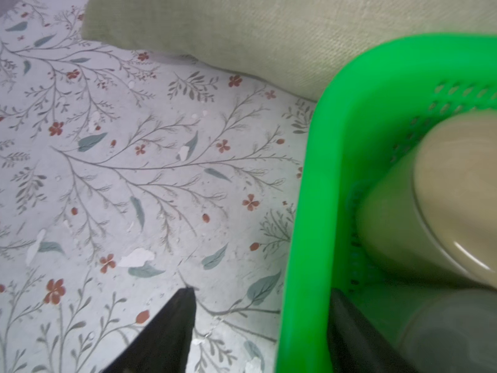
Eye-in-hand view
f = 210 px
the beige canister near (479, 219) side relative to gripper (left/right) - Right
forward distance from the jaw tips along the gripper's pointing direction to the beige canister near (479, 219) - 0.005 m
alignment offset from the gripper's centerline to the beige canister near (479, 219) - Right: 0.086 m; up: 0.039 m
